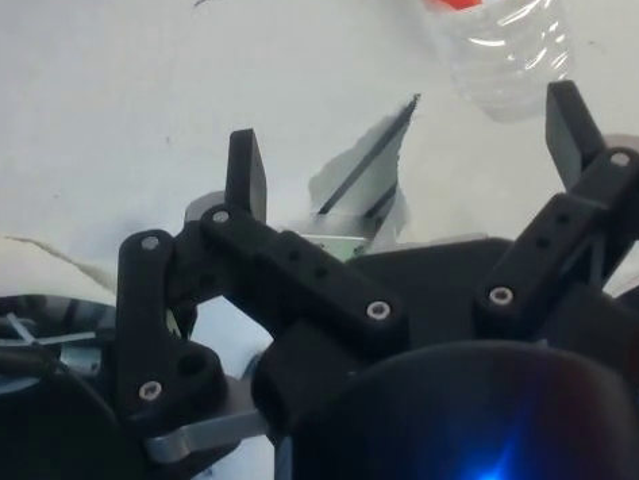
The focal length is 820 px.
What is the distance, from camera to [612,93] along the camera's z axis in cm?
53.2

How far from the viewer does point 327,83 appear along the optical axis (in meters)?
0.477

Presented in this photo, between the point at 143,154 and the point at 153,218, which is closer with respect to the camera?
the point at 143,154

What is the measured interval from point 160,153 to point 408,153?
163 mm

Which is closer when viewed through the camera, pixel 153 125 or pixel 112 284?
pixel 153 125

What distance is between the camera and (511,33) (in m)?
0.357

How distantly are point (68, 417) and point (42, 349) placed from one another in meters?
0.153

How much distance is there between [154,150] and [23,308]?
24.7 cm

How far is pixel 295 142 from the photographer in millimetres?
529

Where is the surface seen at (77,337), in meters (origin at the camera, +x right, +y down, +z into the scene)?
(-0.198, 0.080, 0.672)

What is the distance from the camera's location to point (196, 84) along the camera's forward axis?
1.512 ft

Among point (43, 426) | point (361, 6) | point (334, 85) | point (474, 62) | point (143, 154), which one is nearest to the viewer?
point (474, 62)

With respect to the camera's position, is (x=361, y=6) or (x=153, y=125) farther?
(x=153, y=125)

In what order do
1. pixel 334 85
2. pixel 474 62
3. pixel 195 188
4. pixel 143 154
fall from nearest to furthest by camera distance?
pixel 474 62, pixel 334 85, pixel 143 154, pixel 195 188

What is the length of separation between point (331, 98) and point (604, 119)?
198 millimetres

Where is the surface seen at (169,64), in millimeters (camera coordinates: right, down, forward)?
(-81, -95, 441)

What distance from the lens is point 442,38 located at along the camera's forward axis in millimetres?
363

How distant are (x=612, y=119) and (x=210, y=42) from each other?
11.36 inches

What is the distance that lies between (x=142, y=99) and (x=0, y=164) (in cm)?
11.1

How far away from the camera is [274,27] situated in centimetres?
42.6

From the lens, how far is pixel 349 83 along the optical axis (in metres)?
0.480

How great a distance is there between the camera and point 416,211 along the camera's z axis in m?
0.643

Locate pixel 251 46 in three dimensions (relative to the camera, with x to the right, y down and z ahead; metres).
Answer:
(-0.036, -0.103, 0.437)
